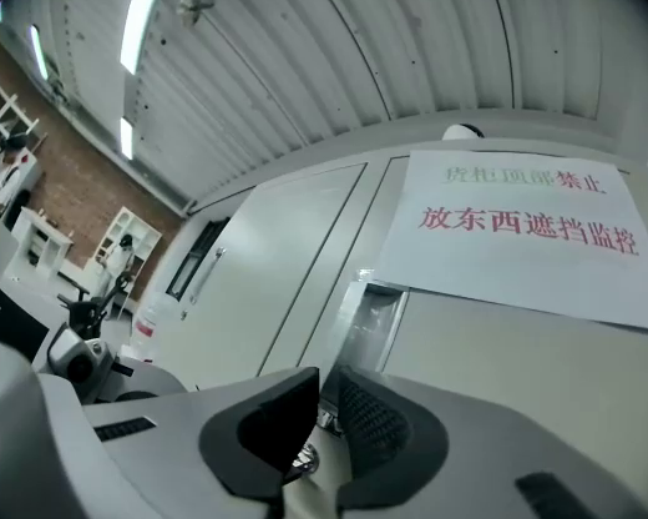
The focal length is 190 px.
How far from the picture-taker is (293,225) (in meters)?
0.230

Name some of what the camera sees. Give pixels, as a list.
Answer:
- paper notice (521,232)

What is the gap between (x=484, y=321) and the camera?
0.265ft

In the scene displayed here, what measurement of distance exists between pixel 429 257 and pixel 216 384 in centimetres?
22.3

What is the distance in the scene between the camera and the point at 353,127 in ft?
3.999

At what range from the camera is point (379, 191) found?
18.4cm

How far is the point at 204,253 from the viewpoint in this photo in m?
2.667

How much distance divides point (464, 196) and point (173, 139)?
334.9 cm

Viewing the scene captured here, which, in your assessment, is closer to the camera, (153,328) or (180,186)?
(153,328)

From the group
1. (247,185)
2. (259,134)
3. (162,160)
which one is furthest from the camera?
(162,160)

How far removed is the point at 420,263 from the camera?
0.119 meters

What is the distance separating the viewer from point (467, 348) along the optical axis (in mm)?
78

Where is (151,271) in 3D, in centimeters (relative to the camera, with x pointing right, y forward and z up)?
(-393.8, 343.2, -20.2)

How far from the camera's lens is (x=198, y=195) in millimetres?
3483

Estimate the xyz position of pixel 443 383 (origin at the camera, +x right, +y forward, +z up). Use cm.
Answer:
(6.1, 7.5, -6.2)

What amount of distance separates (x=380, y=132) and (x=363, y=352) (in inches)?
52.21

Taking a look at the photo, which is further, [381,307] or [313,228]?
[313,228]

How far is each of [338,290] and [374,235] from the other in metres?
0.055
